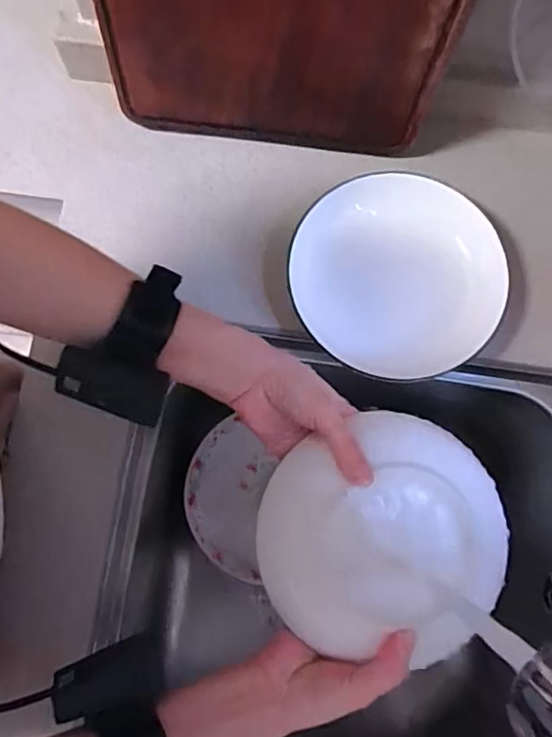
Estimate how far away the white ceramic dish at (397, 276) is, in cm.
47.1
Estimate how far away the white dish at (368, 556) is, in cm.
38.0
